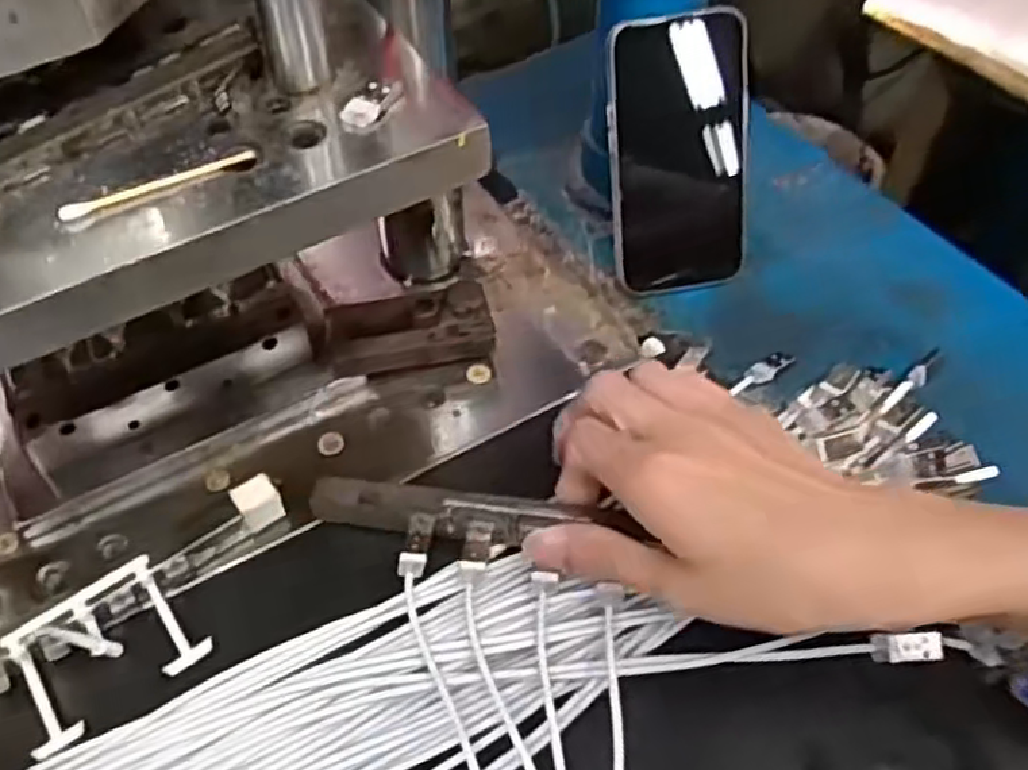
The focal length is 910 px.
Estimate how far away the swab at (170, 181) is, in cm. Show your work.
Edge pixels: (57, 218), (256, 156)
Physical size ≈ 7.3 cm
Size in the image = √((256 - 57)² + (218 - 156)²) = 208 px
Distance from the camera = focal length × physical size / size in the image = 910 × 7.3 / 208 = 31.9 cm
